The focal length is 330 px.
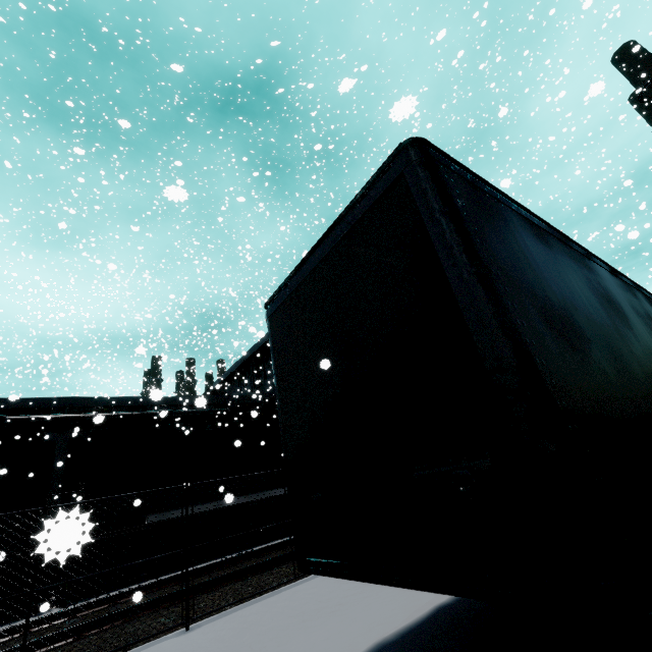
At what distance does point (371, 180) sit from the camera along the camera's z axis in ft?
8.98

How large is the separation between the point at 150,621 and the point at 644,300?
10136mm

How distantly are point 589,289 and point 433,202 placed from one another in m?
2.39

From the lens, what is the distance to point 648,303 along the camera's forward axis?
224 inches

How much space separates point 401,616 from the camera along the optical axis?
194 inches

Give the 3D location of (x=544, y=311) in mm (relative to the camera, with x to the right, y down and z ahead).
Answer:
(1495, -101, 2230)

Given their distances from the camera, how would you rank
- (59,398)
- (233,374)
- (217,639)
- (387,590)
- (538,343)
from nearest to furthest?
(538,343) → (217,639) → (387,590) → (59,398) → (233,374)

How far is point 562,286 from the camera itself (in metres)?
2.83

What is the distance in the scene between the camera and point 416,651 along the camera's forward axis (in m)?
2.98

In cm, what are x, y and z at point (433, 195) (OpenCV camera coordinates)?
(73, -89, 222)

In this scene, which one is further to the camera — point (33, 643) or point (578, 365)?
point (33, 643)

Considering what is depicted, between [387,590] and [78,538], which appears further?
[387,590]

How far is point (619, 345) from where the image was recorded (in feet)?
9.87

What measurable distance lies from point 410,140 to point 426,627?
4.65 metres

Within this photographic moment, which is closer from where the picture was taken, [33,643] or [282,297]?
[282,297]

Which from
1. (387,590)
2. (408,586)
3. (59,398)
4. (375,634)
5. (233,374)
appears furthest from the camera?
(233,374)

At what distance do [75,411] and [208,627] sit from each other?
25288 mm

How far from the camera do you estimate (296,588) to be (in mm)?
6379

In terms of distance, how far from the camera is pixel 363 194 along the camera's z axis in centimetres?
285

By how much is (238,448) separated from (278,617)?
289 inches

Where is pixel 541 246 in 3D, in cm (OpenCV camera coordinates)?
(204, -76, 308)

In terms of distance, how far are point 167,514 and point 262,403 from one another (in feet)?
76.6

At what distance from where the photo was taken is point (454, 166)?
2.60 m
